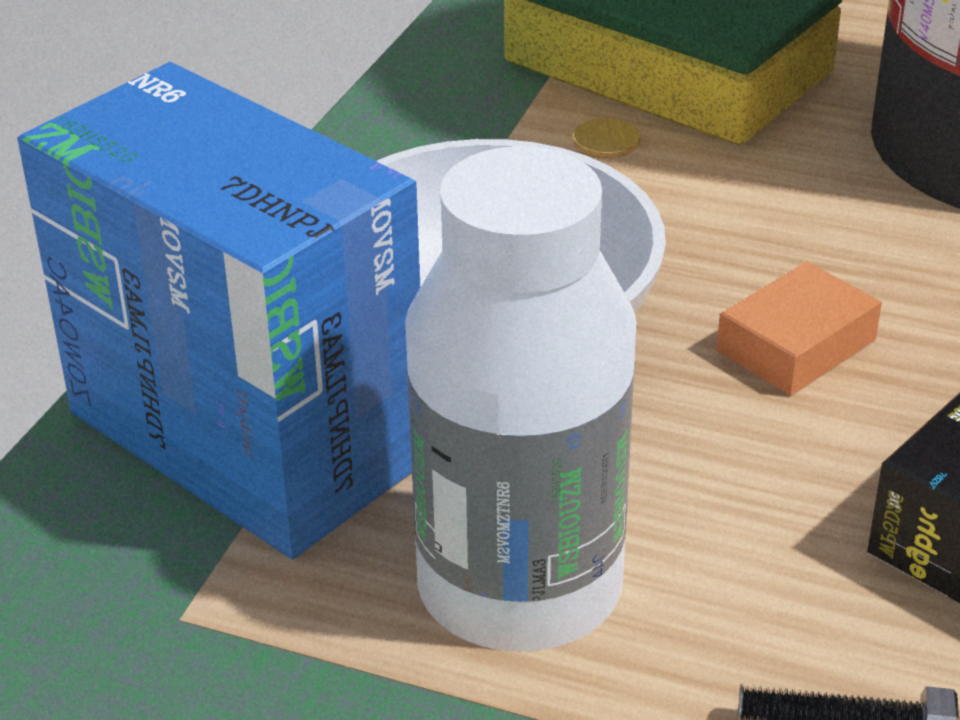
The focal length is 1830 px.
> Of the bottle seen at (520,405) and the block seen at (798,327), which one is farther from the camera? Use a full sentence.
Checking the block seen at (798,327) against the bottle seen at (520,405), the farther from the camera turns out to be the block.
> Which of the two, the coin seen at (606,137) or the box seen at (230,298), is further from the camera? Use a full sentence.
Between the coin seen at (606,137) and the box seen at (230,298), the object deeper in the scene is the coin.
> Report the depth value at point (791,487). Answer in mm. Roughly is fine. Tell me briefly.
From the lens, point (791,487) is about 424 mm away.
